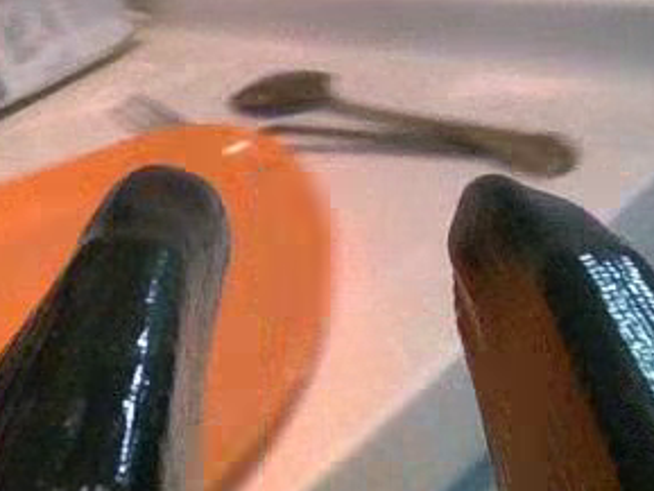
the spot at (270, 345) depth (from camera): 249 millimeters
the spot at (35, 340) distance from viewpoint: 71 millimeters
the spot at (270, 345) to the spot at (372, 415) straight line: 37 millimeters
